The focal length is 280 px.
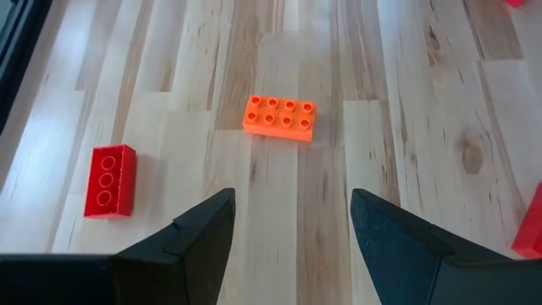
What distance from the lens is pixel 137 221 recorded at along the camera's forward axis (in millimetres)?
251

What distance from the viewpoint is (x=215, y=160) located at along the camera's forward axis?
0.263 metres

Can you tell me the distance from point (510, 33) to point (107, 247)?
17.44 inches

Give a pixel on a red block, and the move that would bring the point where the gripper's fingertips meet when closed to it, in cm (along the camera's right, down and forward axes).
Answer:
(110, 180), offset (-15.8, 0.4, 13.8)

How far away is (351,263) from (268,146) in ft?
0.407

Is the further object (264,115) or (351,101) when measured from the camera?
(351,101)

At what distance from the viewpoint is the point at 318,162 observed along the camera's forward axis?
252 millimetres

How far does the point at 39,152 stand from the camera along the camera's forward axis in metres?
0.284

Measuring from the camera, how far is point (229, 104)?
281mm

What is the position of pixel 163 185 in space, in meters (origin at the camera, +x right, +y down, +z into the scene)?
(-0.104, 0.029, 0.259)

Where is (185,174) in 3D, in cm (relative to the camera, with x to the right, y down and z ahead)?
(-8.4, 1.9, 26.1)

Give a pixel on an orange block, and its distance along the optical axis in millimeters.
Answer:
(279, 118), 248 millimeters

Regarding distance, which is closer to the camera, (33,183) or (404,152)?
(404,152)

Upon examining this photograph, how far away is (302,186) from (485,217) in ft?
0.499

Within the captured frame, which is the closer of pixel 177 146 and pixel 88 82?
pixel 177 146

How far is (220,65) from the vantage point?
0.297 meters

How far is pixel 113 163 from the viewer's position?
24.7 cm

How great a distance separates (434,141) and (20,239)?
395 mm

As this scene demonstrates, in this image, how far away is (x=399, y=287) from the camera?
0.249 ft
